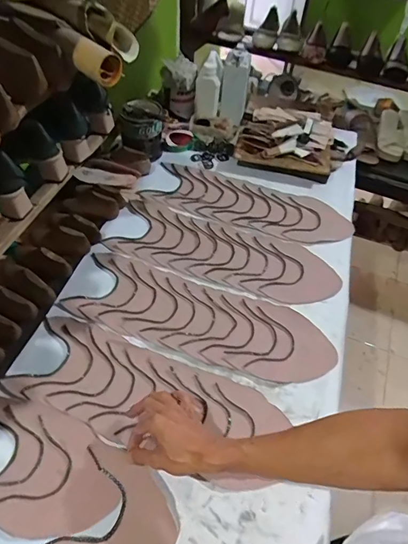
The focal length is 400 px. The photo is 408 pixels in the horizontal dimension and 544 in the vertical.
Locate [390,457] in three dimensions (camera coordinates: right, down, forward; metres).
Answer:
(0.178, 0.177, 0.378)

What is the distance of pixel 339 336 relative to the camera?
0.790 m

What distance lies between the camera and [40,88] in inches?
26.47

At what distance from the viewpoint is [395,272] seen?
6.437 feet

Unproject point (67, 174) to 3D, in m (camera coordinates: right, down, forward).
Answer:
(-0.304, -0.216, 0.877)

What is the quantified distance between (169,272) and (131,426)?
326mm

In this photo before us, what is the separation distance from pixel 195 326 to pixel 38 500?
37.6 cm

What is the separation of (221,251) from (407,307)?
127.3cm

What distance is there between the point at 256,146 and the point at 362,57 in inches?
20.09

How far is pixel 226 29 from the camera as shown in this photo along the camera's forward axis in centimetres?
139.6

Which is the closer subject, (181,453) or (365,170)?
(181,453)

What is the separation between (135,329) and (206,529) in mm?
353

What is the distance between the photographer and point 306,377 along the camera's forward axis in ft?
2.400

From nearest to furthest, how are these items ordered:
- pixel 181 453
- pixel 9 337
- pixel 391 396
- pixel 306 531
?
1. pixel 181 453
2. pixel 306 531
3. pixel 9 337
4. pixel 391 396

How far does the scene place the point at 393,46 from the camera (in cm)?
146.4

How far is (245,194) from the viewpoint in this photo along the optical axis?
3.374 ft

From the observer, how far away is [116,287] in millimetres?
825

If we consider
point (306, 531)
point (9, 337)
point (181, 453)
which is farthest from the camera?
point (9, 337)

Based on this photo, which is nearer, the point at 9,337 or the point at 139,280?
the point at 9,337

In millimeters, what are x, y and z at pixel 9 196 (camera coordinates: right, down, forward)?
(-361, -140, 735)

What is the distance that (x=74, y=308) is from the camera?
0.783 m

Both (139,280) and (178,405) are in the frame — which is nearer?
(178,405)

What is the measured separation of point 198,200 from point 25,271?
44.2cm
